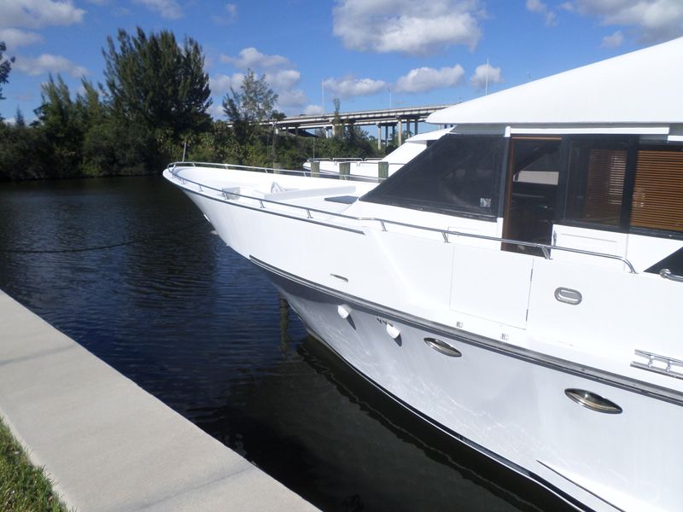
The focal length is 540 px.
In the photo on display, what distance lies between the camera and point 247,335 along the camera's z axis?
8.03 meters

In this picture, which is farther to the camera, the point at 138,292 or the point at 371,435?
the point at 138,292

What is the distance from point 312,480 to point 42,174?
148 ft

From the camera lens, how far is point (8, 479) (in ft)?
11.0

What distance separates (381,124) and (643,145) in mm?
52768

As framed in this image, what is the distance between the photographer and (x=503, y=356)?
3.97 m

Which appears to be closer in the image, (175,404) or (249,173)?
(175,404)

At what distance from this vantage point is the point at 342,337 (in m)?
5.68

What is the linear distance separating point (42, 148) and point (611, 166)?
156 feet

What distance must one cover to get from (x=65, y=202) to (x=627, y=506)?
2599 cm

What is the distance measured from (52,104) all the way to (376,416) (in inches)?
2065

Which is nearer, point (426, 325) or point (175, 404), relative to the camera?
point (426, 325)

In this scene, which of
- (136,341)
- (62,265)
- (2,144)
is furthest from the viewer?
(2,144)

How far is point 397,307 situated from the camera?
177 inches

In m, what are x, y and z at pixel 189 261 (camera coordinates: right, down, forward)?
(-3.49, 0.13, 12.48)

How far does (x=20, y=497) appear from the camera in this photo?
3170 mm

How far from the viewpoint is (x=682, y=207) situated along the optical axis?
3.66 metres

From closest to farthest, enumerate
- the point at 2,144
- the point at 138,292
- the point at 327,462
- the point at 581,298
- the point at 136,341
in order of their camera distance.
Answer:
the point at 581,298 → the point at 327,462 → the point at 136,341 → the point at 138,292 → the point at 2,144

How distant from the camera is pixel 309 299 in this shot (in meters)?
5.64

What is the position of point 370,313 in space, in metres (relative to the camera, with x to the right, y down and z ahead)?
(0.25, 0.51, 4.82)

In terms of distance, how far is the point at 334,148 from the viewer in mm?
44062

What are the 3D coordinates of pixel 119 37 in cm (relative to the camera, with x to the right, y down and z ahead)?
(-2022, -1999, 4947)

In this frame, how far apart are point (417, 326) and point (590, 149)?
1.88 metres
